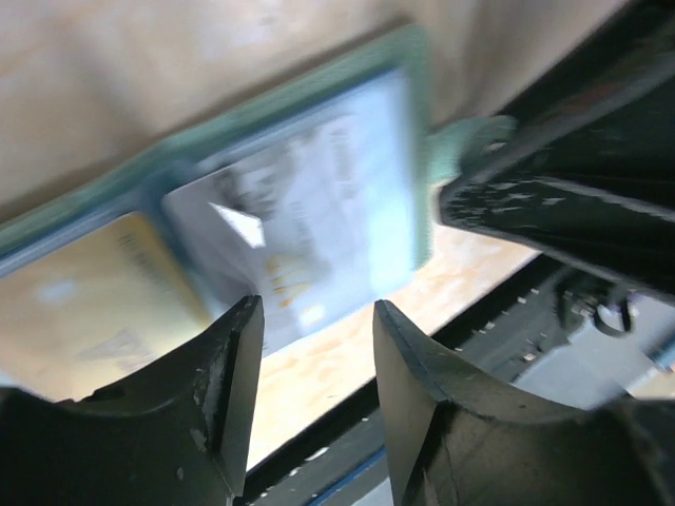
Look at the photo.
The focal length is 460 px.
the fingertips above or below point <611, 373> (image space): Above.
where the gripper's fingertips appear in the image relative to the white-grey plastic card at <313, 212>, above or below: Below.
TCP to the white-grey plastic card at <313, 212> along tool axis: 0.7 in.
